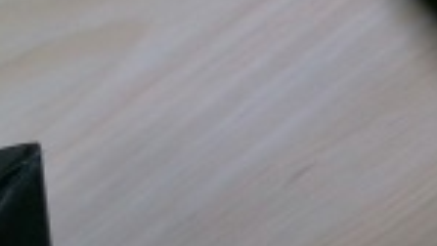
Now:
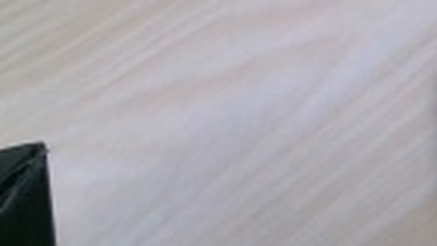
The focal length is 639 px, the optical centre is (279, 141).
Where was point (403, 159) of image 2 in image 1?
[195, 154]
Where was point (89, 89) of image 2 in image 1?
out of view
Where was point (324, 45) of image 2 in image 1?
[113, 34]
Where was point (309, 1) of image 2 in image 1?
out of view
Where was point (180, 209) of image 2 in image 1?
out of view
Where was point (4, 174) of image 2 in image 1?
on the gripper
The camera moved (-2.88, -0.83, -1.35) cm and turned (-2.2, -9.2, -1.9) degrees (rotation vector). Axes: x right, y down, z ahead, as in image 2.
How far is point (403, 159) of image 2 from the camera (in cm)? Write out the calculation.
Match in image 1: (195, 154)
Lens distortion: small
Without the rotation = (195, 154) rotated by (2.2, 9.2, 1.9) degrees = (298, 128)
Disparity in x = 298 - 403 = -105 px
Pixels from centre = 298 - 279 = 19 px
Depth = (focal length * move right - pixels from centre * move ahead) / disparity = (639 * (-2.88) - 19 * (-1.35)) / (-105) = (-1840.32 - (-25.65)) / (-105) = -1814.67 / (-105) = 17.3 cm
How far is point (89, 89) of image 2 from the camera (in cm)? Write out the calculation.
Match in image 1: out of view, so can't triangulate
Depth by eye ~ 18.9 cm
